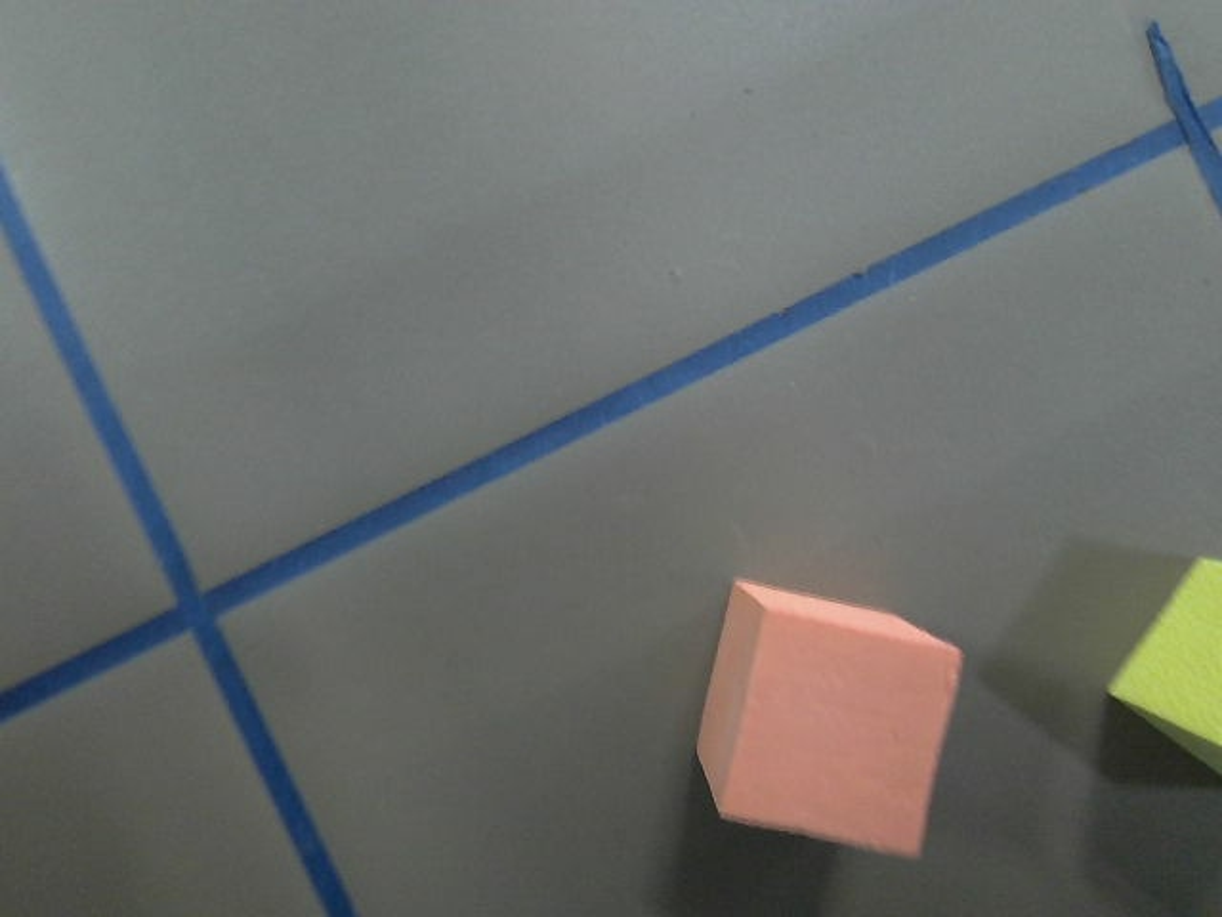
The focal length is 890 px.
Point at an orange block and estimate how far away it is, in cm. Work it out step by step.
Position in the image: (829, 702)
Edge pixels: (709, 694), (941, 745)
Size in the image = sqrt((941 - 709)^2 + (745 - 694)^2) = 238 px
Physical size: about 7.5 cm
Distance = focal length * physical size / size in the image = 890 * 7.5 / 238 = 28.0 cm
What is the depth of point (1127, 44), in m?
0.324
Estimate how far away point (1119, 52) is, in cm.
32.4
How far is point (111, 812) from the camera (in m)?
0.313
